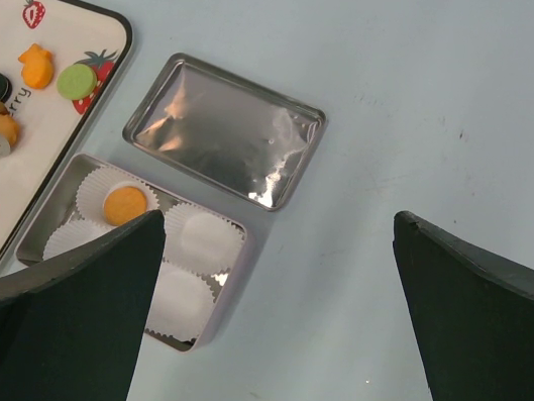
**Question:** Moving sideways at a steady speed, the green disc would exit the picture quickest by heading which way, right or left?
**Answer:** left

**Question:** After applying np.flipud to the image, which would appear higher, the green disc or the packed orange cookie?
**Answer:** the packed orange cookie

